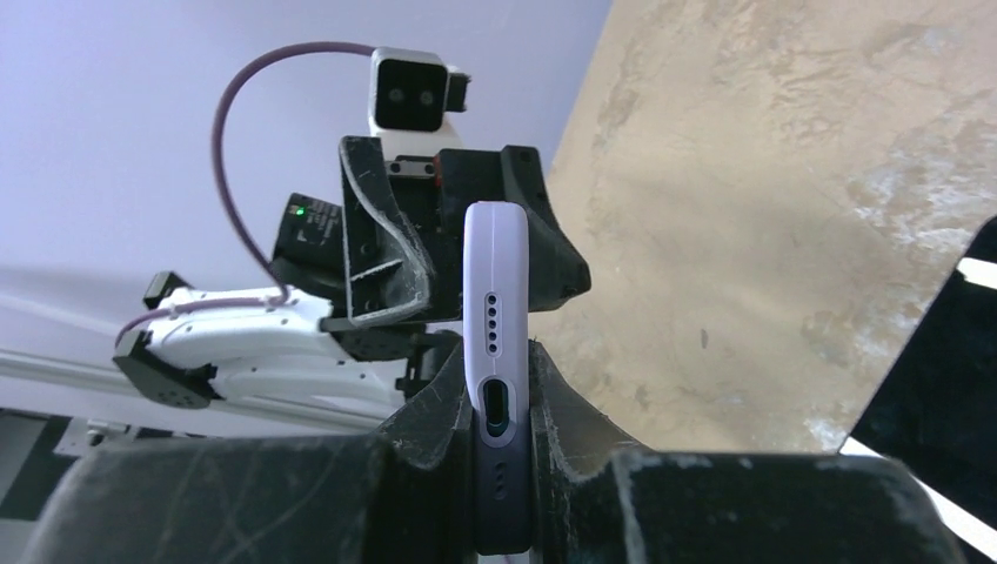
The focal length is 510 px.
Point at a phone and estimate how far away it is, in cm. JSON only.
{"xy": [496, 235], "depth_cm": 9.7}
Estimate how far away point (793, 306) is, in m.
0.301
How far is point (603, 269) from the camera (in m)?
0.519
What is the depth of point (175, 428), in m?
0.866
